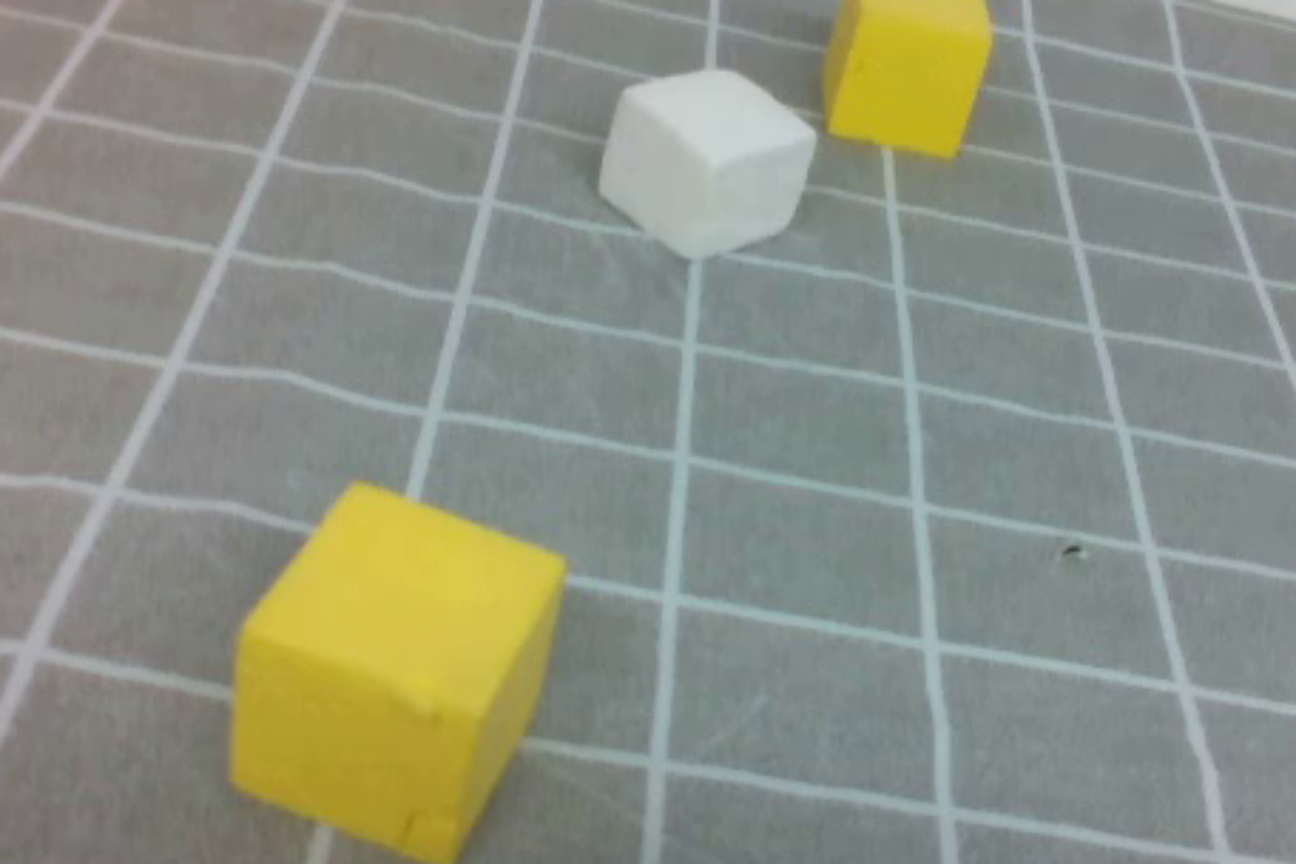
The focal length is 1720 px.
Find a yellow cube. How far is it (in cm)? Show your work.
Pixel: (393, 652)
Edges: (329, 822), (447, 514)
Size in the image = sqrt((447 - 329)^2 + (822 - 514)^2) = 330 px
Actual size ≈ 4.9 cm
Distance from the camera = focal length * actual size / size in the image = 1720 * 4.9 / 330 = 25.5 cm
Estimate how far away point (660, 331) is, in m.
0.38
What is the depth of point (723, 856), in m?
0.27
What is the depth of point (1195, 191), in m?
0.49
